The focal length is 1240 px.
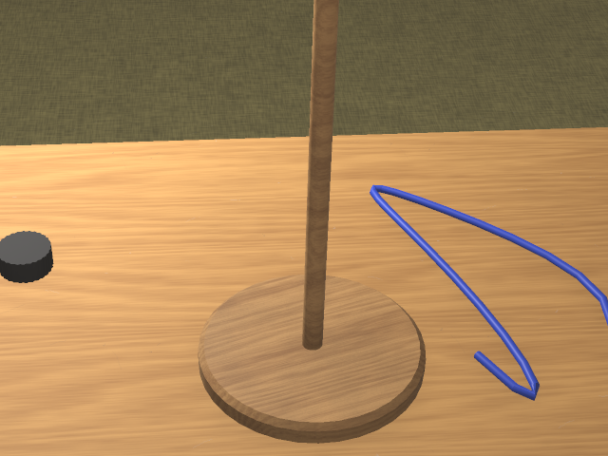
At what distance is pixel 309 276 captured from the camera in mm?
592

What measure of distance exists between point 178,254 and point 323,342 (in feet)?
0.388

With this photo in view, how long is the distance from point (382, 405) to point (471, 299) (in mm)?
106

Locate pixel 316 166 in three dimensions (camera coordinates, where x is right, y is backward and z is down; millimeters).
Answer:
(6, -553, -27)

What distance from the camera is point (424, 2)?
7.754 feet

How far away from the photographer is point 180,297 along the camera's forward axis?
67.0cm

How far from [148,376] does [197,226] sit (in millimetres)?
125

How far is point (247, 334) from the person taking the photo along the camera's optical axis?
24.72 inches

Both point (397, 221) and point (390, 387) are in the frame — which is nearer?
point (390, 387)

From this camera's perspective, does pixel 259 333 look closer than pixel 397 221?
Yes

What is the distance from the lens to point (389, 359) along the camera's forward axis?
616 mm

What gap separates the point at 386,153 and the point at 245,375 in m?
0.231

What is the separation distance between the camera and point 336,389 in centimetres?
59.9

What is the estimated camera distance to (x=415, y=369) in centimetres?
61.1

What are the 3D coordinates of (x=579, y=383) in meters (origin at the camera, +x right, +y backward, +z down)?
(0.139, -0.627, 0.078)

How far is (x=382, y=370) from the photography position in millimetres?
610

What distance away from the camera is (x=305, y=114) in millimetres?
2037

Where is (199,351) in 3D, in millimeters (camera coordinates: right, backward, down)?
(-52, -621, 61)

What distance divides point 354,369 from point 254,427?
0.059 meters
